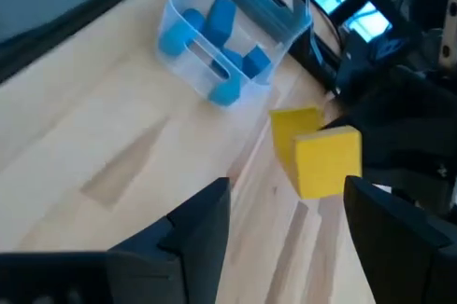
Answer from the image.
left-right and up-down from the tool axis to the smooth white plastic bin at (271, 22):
right 3 millimeters, up 56 millimeters
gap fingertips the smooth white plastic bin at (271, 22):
412 millimeters
